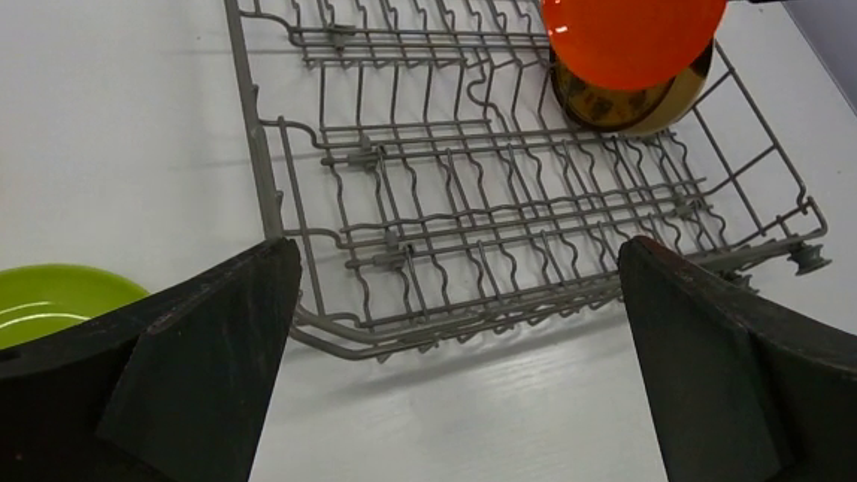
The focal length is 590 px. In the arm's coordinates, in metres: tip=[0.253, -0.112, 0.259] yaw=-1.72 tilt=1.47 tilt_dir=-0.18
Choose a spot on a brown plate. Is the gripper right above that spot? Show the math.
Brown plate: at (635, 108)
Spot straight below the gripper: (327, 425)
Gap right in the picture ≈ 0.216 m
Gap up in the picture ≈ 0.258 m
Picture right, in the arm's axes = (cos(yaw), sin(yaw)) = (cos(-1.72), sin(-1.72)) = (-0.149, -0.989)
Picture up, in the arm's axes = (-sin(yaw), cos(yaw)) = (0.989, -0.149)
Move = gap right * picture right + gap up * picture up = 0.216 * (-0.149, -0.989) + 0.258 * (0.989, -0.149) = (0.223, -0.252) m
New position = tip + move = (0.253, -0.112) + (0.223, -0.252) = (0.476, -0.364) m
Distance to move = sqrt(0.223^2 + (-0.252)^2) = 0.337 m
Lined up (within 0.02 m)? 0.337 >= 0.02, so no
